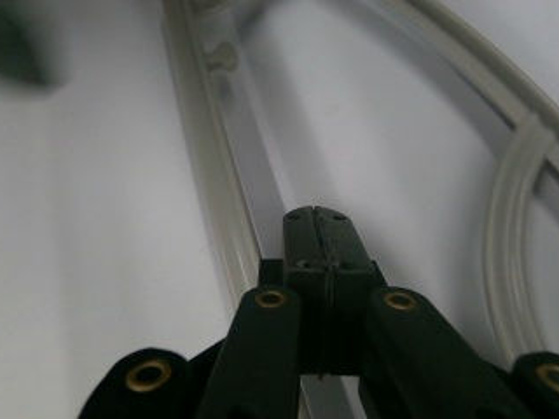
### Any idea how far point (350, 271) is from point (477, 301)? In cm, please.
Estimated: 6.4cm.

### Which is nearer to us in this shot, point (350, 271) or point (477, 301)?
Point (350, 271), I think.

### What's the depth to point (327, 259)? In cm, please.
8.3cm from the camera.

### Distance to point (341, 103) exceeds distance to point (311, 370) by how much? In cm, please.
Around 9.4cm deeper.

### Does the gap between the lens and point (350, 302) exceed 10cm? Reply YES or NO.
NO.

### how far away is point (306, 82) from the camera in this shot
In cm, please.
It's 18.3cm away.

